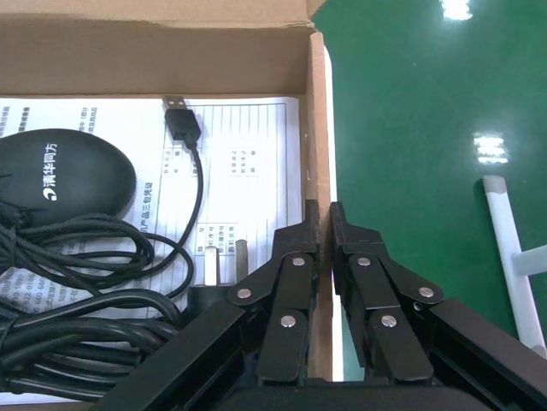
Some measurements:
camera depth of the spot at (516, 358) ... 7.2 cm.
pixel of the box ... (320, 128)
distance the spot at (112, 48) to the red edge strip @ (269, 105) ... Not in the image.
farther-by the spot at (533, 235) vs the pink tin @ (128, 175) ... Not in this picture.
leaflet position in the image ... (238, 172)
